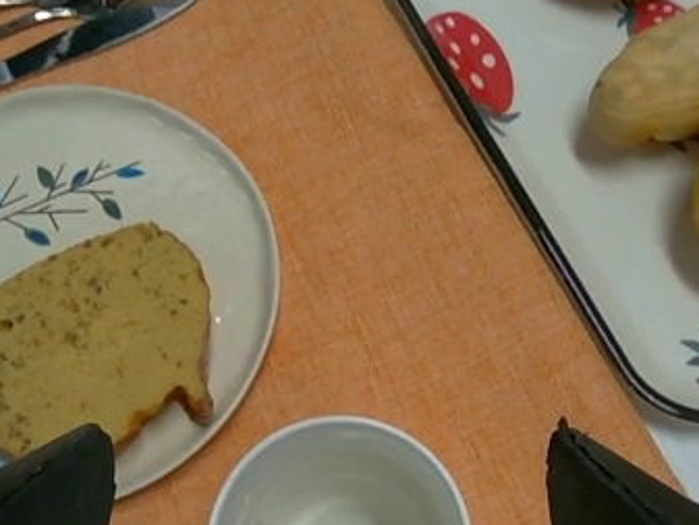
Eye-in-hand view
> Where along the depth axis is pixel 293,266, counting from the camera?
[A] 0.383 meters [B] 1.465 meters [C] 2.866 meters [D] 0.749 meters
[A]
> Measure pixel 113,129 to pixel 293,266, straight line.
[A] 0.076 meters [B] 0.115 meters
[B]
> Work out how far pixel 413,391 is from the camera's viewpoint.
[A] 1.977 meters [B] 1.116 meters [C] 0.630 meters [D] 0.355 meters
[D]
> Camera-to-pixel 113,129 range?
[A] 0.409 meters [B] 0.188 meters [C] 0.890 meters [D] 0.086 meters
[A]
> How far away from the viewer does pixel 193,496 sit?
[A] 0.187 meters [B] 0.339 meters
[B]
